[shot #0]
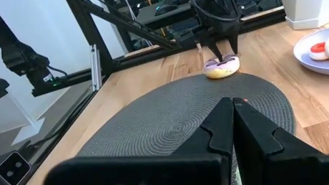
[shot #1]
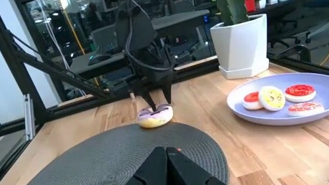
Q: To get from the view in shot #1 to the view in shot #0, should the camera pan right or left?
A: left
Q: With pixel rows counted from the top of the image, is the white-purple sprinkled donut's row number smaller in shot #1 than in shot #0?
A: no
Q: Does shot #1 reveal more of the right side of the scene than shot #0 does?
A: yes
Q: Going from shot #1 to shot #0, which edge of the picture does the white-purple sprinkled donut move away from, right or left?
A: left
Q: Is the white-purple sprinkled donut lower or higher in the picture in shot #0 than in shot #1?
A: higher
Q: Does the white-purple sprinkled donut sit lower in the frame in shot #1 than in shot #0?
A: yes
